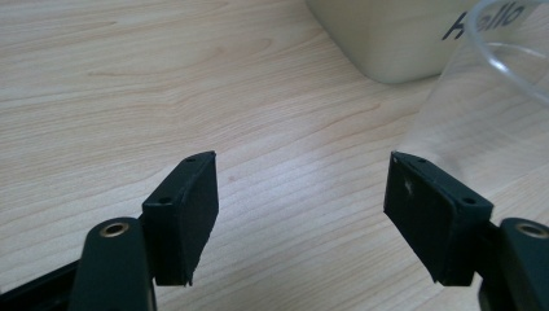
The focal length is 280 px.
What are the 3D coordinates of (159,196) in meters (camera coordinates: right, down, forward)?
(-0.029, 0.010, 0.071)

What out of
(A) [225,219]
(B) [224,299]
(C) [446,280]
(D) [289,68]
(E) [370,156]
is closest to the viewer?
(C) [446,280]

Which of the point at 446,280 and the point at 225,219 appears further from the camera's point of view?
the point at 225,219

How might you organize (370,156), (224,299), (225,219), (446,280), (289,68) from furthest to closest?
(289,68)
(370,156)
(225,219)
(224,299)
(446,280)

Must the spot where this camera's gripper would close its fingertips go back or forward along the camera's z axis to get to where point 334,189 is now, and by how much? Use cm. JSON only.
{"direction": "forward", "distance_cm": 5.5}

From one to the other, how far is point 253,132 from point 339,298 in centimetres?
10.9

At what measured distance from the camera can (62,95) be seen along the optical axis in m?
0.190

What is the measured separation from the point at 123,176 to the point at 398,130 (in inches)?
7.11

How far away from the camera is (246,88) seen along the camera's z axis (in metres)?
0.206

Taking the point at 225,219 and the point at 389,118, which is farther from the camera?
the point at 389,118

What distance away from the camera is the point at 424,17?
0.173m

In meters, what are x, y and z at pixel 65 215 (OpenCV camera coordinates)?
(-0.111, 0.032, 0.148)

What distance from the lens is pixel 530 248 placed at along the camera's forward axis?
5.7 centimetres

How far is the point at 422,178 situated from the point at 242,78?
0.160m

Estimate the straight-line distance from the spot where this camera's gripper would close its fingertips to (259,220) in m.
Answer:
0.054

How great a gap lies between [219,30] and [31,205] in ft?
0.592

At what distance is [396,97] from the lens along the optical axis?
0.701 ft

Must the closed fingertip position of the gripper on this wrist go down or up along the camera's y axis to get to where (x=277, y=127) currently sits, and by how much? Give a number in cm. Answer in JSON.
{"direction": "up", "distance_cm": 2.6}

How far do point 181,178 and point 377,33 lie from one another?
176 mm

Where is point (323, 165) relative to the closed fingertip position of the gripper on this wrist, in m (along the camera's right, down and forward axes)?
(0.021, -0.002, 0.064)

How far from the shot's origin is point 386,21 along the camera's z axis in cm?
18.4

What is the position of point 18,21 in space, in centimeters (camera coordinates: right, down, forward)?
(-20.5, -10.7, 22.4)

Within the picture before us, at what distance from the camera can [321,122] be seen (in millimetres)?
195

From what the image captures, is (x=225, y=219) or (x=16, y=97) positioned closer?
(x=225, y=219)

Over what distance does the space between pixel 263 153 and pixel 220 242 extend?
0.060 metres

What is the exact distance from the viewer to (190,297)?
13.3cm

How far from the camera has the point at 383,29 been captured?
18.9 centimetres
